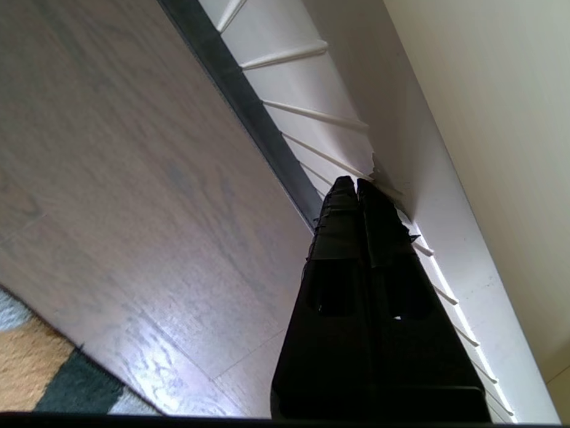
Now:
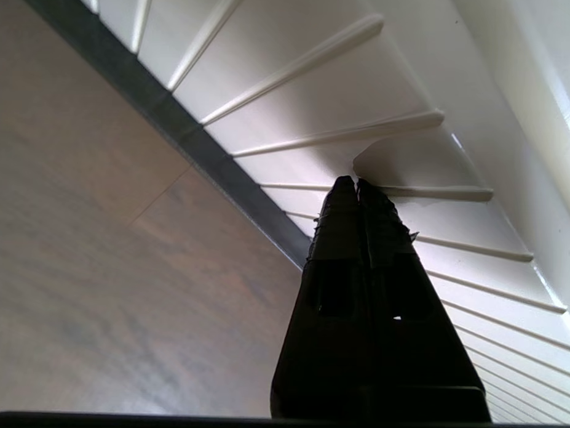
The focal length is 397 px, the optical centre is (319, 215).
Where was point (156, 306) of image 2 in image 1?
[246, 176]
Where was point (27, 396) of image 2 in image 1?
[134, 220]
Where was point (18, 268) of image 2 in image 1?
[147, 110]
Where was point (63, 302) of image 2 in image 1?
[175, 149]
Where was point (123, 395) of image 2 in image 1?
[204, 243]
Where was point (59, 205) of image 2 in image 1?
[189, 63]
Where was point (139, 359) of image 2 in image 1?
[223, 217]
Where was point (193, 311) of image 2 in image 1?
[274, 190]
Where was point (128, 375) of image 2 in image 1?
[211, 227]
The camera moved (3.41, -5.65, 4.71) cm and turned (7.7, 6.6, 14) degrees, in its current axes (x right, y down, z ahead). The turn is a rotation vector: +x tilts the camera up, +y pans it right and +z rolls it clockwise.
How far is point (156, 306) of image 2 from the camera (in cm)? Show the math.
Same point in image 1: (246, 176)
Lens distortion: small
Corrected for the turn = (246, 176) rotated by (-7.7, -6.6, -14) degrees = (197, 254)
Parallax in y = 254 - 306 = -52 px
Pixels from centre = 254 - 215 = 39 px
Depth = (focal length × move down - pixels from centre × move ahead) / parallax = (397 × (-5.65) - 39 × 4.71) / (-52) = (-2243.05 - 183.69) / (-52) = -2426.74 / (-52) = 46.7 cm
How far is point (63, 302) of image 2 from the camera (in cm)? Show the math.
Same point in image 1: (175, 149)
Lens distortion: small
Corrected for the turn = (175, 149) rotated by (-7.7, -6.6, -14) degrees = (117, 244)
Parallax in y = 244 - 302 = -58 px
Pixels from centre = 244 - 215 = 29 px
Depth = (focal length × move down - pixels from centre × move ahead) / parallax = (397 × (-5.65) - 29 × 4.71) / (-58) = (-2243.05 - 136.59) / (-58) = -2379.64 / (-58) = 41.0 cm
